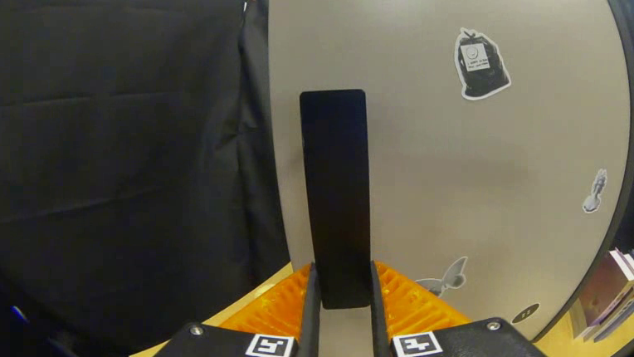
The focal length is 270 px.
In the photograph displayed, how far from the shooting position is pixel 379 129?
15.0cm

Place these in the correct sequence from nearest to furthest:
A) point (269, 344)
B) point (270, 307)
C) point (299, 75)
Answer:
1. point (269, 344)
2. point (270, 307)
3. point (299, 75)

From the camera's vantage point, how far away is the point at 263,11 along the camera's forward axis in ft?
3.30

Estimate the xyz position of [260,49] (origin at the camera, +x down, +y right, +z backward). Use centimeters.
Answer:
(-61.5, -25.4, -101.8)

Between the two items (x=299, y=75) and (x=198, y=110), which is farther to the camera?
(x=198, y=110)

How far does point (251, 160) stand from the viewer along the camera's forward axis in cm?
105.2

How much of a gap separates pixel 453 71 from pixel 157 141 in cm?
92.9

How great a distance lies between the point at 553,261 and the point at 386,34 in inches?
9.53

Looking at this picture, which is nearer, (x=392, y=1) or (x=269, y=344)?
(x=269, y=344)

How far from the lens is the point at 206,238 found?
97.4 centimetres

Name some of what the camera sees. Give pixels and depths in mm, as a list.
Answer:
- cabinet door (457,156): 148 mm
- tall black handle (334,189): 130 mm

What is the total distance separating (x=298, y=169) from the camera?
15.6 centimetres

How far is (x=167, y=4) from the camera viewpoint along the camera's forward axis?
0.71 metres

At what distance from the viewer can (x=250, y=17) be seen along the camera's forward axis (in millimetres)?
1023

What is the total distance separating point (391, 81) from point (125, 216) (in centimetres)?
90.4

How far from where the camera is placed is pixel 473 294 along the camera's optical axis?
0.558 ft

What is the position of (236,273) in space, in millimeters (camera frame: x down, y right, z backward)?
(470, -349, -1073)

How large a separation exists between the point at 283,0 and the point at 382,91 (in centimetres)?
9.2
